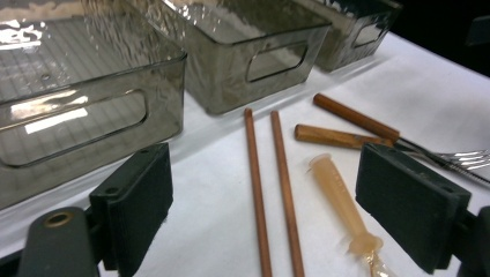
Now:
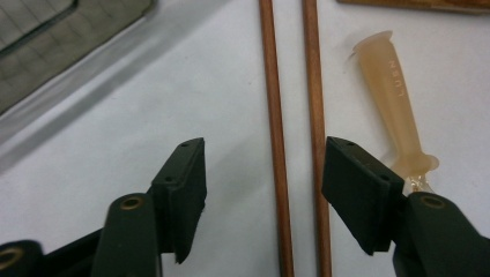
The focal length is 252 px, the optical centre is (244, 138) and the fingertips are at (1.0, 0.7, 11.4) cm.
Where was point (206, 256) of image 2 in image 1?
out of view
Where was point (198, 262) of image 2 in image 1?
out of view
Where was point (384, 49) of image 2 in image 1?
[327, 163]
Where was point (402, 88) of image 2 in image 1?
[343, 186]
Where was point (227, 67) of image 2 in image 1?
[224, 171]
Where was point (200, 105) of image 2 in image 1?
[204, 193]
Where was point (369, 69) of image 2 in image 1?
[320, 177]
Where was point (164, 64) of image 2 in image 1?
[181, 166]
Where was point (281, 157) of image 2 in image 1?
[264, 235]
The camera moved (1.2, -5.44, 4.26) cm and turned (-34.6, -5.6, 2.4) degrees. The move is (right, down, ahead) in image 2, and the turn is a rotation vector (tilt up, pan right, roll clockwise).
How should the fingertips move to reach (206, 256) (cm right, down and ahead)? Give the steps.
Same point in image 1: out of view, so can't triangulate
Estimated depth ≈ 12.7 cm
Right of the camera = (x − centre x) × depth / focal length = (206 − 244) × 12.7 / 252 = -1.9 cm
Down from the camera = (y − centre y) × depth / focal length = (256 − 138) × 12.7 / 252 = 5.9 cm
Offset = (right, down, depth) − fingertips = (-1.9, 5.9, 12.7) − (1.0, 0.7, 11.4) = (-2.9, 5.2, 1.3) cm
If I closed now, would that point be between the fingertips? no
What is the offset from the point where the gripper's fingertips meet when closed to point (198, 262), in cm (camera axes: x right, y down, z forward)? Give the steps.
Same point in image 1: out of view, so can't triangulate
Estimated depth ≈ 12.6 cm
Right of the camera = (x − centre x) × depth / focal length = (198 − 244) × 12.6 / 252 = -2.3 cm
Down from the camera = (y − centre y) × depth / focal length = (262 − 138) × 12.6 / 252 = 6.2 cm
Offset = (right, down, depth) − fingertips = (-2.3, 6.2, 12.6) − (1.0, 0.7, 11.4) = (-3.3, 5.5, 1.2) cm
If I closed now, would that point be between the fingertips? no
